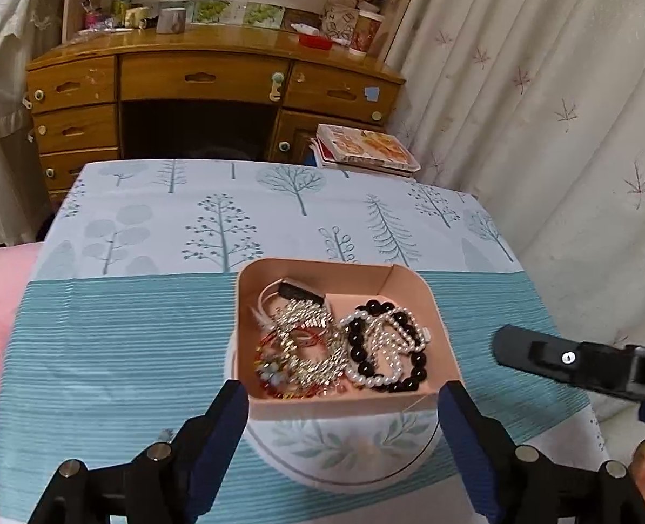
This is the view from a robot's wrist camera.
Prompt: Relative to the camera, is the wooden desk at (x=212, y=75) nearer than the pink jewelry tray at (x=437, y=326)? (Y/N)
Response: N

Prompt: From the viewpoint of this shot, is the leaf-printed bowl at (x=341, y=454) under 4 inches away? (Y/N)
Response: N

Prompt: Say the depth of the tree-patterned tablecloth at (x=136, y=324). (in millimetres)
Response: That's 254 millimetres.

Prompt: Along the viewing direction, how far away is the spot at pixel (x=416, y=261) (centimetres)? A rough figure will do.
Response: The spot at pixel (x=416, y=261) sits about 40 centimetres away.

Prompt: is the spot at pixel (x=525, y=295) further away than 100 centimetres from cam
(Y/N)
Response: N

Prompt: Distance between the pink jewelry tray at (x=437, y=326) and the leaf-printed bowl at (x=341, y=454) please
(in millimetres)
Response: Just about 138 millimetres.

